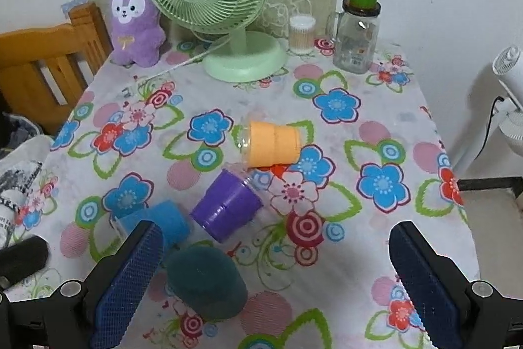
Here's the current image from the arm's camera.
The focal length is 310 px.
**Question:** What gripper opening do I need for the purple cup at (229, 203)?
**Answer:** My estimate is 2.4 inches.

